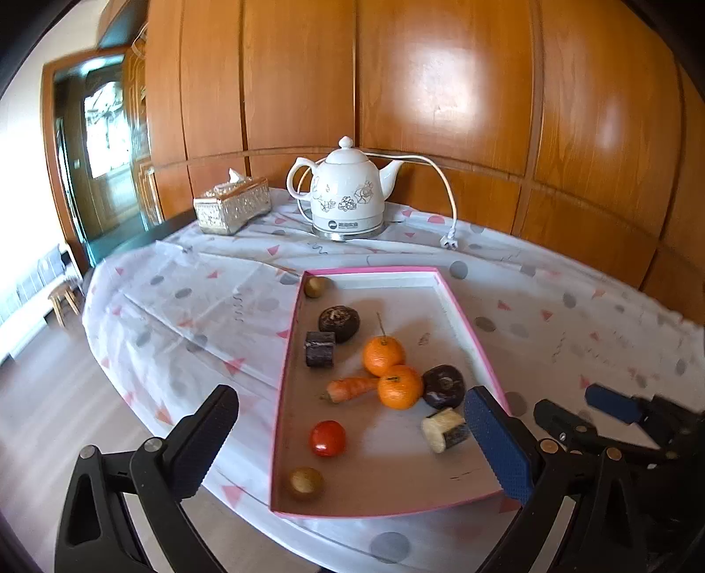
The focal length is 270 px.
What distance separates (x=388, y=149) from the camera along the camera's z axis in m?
0.528

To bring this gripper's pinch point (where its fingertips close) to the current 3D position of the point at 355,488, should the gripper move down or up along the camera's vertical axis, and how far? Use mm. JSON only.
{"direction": "down", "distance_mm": 103}

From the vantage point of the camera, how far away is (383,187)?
489 millimetres

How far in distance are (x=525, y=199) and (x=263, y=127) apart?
0.700 meters

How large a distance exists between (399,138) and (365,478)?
1.978 ft

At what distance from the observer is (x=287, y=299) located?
371 millimetres

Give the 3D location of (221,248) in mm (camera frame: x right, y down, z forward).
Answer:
(-267, -122, 507)

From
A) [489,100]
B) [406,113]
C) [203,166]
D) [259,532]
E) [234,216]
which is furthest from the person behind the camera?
[203,166]

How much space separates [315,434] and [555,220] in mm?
590

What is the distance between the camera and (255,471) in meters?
0.188

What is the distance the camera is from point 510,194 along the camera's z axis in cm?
45.8

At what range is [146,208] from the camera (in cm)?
193.8

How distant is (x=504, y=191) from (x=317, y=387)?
52.0 cm

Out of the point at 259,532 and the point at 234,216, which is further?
the point at 234,216

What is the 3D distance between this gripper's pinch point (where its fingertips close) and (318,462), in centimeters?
11.0

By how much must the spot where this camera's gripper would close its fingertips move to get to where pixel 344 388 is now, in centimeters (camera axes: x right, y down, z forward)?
(-0.5, 3.5, 9.6)

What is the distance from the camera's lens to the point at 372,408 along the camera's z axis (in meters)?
0.231

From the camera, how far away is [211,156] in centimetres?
76.4

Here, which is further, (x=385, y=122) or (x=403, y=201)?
(x=403, y=201)

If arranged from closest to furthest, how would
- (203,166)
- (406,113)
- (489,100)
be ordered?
1. (489,100)
2. (406,113)
3. (203,166)

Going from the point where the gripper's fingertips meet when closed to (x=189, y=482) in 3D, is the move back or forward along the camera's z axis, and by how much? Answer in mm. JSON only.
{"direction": "back", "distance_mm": 72}

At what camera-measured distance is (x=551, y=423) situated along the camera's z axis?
11.9cm

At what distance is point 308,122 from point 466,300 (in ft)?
1.873

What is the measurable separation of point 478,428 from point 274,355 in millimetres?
235

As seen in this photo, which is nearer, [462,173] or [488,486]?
[488,486]

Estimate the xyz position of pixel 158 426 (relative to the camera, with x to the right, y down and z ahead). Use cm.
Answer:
(-21.6, 13.5, 22.7)

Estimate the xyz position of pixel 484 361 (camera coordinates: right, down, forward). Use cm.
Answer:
(12.9, 5.2, 23.6)
